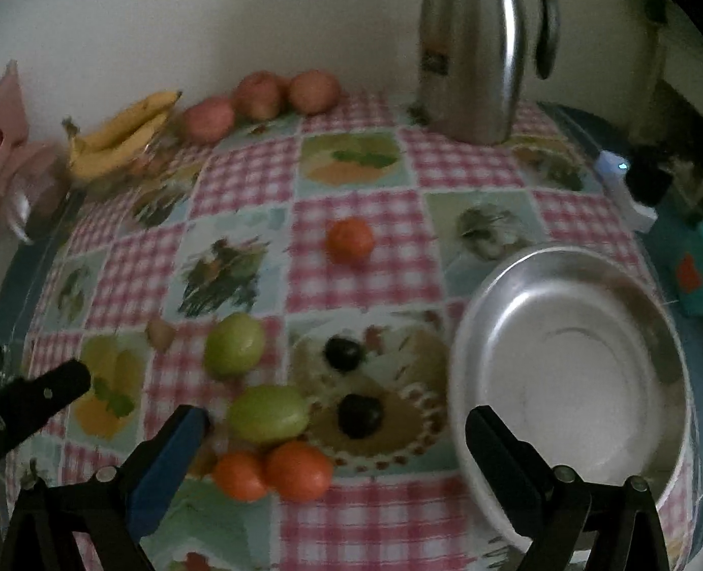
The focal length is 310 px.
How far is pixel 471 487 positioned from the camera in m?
0.13

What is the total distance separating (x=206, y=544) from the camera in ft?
0.47

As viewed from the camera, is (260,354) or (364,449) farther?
(260,354)

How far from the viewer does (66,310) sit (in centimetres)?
26.8

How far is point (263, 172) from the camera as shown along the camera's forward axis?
0.33 metres

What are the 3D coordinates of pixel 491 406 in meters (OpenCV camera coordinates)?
(0.096, 0.079, 0.183)

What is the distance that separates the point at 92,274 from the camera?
29.1 centimetres

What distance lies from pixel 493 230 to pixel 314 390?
204 millimetres

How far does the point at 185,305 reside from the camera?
9.88 inches

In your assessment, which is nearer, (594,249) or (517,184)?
(594,249)

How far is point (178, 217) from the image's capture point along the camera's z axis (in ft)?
1.02

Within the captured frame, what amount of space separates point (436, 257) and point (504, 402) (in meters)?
0.13

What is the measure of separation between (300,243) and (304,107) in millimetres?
241

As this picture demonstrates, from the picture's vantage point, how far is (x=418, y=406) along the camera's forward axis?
0.19 m

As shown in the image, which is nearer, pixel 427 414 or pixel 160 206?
pixel 427 414

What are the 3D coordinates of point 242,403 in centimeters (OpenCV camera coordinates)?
(-6.6, 7.1, 17.1)

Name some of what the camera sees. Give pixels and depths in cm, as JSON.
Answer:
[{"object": "shiny round metal plate", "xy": [573, 391], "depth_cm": 18.1}, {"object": "tabletop", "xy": [363, 523], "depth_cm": 15.2}, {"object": "small brown kiwi-like fruit", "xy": [159, 331], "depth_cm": 22.0}]
